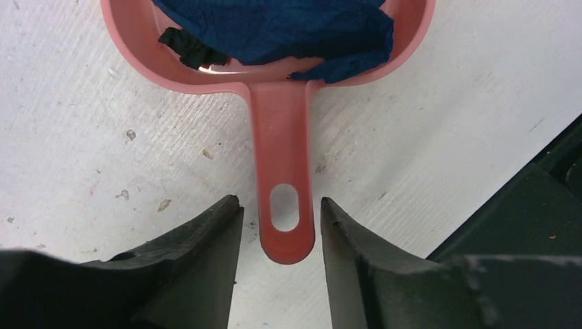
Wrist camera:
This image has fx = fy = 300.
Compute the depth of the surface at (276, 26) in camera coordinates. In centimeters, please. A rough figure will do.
It's roughly 14 cm from the lens.

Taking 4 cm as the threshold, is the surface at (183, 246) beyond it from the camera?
Yes

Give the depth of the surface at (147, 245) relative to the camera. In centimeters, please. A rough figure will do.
I'd estimate 8 cm.

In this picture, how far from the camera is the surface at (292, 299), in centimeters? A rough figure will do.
Looks like 20 cm.

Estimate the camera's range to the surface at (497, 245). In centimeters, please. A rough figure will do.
Depth: 20 cm.

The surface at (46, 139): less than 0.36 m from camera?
Yes

